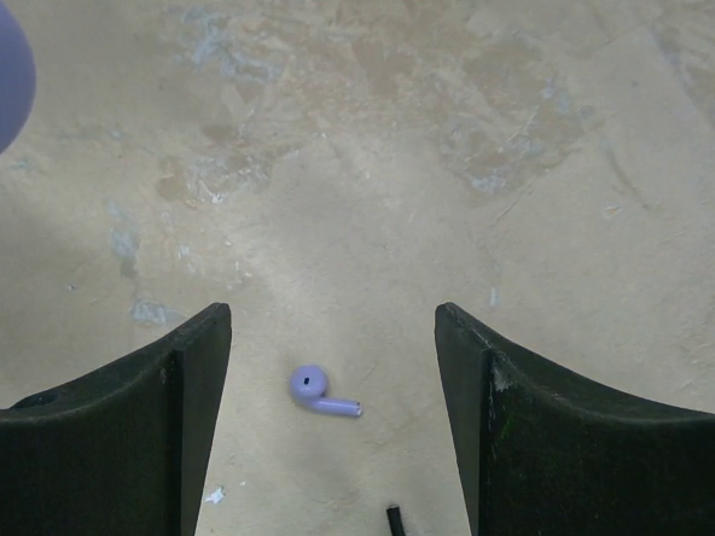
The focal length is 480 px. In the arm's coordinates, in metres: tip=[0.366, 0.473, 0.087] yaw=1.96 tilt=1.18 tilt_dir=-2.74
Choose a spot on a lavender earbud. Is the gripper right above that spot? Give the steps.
Lavender earbud: pixel (308, 378)
Where the gripper would land: (338, 340)
Offset right in the image ≈ -0.012 m
Offset up in the image ≈ -0.017 m
Image right, in the arm's axes = (cos(yaw), sin(yaw)) = (cos(1.96), sin(1.96)) = (-0.379, 0.925)
Image up, in the arm's axes = (-sin(yaw), cos(yaw)) = (-0.925, -0.379)
Move = offset right × image right + offset up × image up = -0.012 × (-0.379, 0.925) + (-0.017) × (-0.925, -0.379) = (0.020, -0.005) m
Goal = tip + move = (0.366, 0.473) + (0.020, -0.005) = (0.386, 0.468) m
Distance to move = √(0.020² + (-0.005)²) = 0.021 m
Lined up (within 0.02 m)? 0.021 ≥ 0.02, so no
